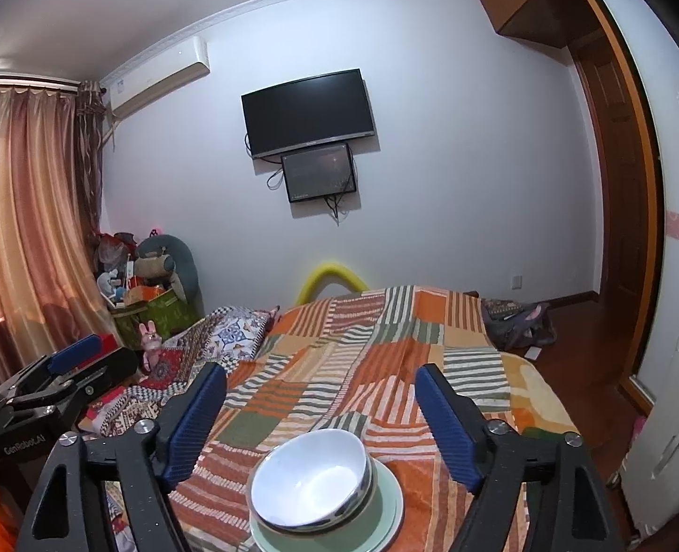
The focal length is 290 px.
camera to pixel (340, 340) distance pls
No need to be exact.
80 centimeters

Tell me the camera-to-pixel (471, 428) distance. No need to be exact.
8 centimeters

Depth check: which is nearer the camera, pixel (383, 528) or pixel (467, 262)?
pixel (383, 528)

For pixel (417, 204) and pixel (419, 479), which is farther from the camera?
pixel (417, 204)

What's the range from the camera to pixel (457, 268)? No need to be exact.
175 centimeters

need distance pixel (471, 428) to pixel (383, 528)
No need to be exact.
28 centimeters

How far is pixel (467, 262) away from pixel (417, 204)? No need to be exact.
49 centimeters

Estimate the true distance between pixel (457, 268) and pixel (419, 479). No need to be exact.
162 centimeters

